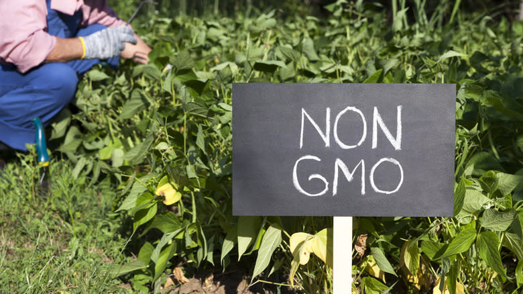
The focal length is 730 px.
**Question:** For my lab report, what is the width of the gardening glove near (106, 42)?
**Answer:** About 0.09 m.

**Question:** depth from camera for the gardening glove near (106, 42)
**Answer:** About 2.37 m.

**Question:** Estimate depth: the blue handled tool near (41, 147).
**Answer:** About 2.31 m.

